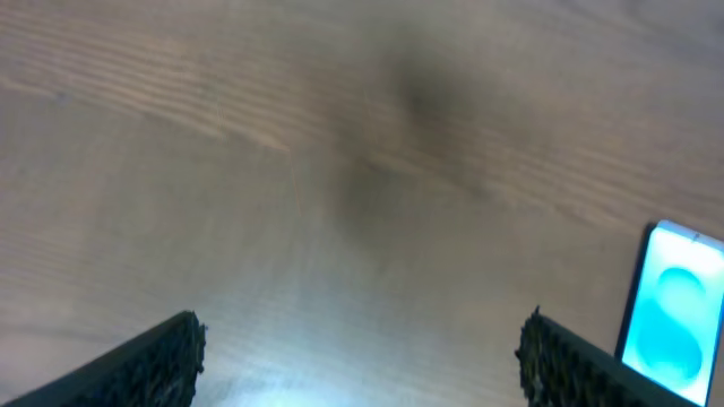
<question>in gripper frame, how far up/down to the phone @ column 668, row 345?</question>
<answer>16.7 cm down</answer>
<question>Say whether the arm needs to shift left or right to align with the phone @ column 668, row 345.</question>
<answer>right</answer>
